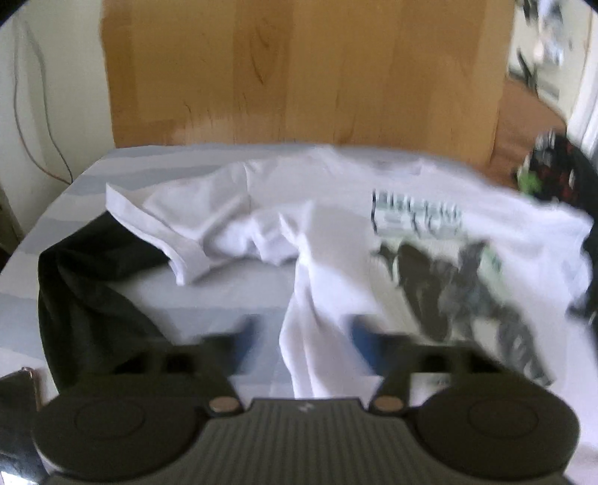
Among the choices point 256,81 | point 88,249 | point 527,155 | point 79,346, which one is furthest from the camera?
point 527,155

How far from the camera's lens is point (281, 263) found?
0.681 feet

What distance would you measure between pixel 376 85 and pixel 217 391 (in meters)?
0.48

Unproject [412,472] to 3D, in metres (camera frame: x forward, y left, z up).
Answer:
(0.035, -0.019, -0.039)

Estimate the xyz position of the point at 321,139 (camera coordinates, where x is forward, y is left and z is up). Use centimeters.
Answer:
(45.1, -3.1, 19.7)

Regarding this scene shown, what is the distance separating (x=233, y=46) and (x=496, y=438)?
1.557 ft

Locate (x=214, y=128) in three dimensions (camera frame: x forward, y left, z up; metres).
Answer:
(0.408, 0.147, 0.206)

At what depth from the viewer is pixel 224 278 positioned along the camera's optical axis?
0.618 feet

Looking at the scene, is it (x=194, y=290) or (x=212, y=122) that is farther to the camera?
(x=212, y=122)

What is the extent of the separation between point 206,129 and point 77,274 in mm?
328

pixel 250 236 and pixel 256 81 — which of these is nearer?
pixel 250 236

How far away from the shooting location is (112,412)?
0.04 m

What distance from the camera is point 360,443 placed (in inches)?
1.73

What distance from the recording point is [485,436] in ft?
0.13

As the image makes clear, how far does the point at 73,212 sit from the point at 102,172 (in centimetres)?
8.5

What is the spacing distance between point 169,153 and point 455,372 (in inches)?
14.73

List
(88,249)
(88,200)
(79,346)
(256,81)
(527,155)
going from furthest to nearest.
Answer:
(527,155), (256,81), (88,200), (88,249), (79,346)

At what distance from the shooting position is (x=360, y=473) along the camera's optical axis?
0.04 meters

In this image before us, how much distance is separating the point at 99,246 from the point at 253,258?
0.13m

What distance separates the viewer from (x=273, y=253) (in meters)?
0.20

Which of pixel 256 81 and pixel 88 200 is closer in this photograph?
pixel 88 200

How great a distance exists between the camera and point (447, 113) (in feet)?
1.42

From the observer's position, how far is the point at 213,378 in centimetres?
6.6
